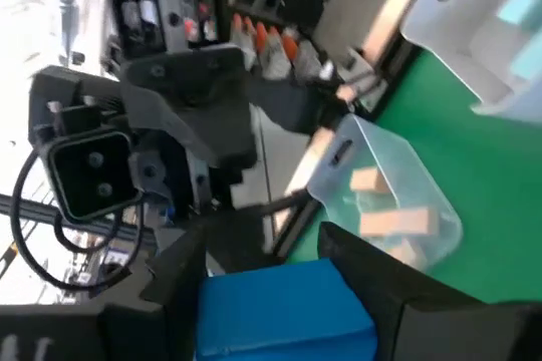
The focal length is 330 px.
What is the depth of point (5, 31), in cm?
303.9
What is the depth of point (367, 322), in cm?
7.0
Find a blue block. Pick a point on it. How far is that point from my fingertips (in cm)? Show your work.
Where the fingertips would meet: at (257, 238), depth ≈ 10.9 cm
Blue block: at (280, 305), depth ≈ 7.6 cm
Ahead = object depth − fingertip depth = 7.6 − 10.9 = -3.3 cm
Right of the fingertips ≈ 0.2 cm
Down from the fingertips ≈ 1.0 cm
Straight-line distance = √(ahead² + right² + down²) = √((-3.3)² + 0.2² + 1.0²) = 3.5 cm
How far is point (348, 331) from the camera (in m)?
0.069
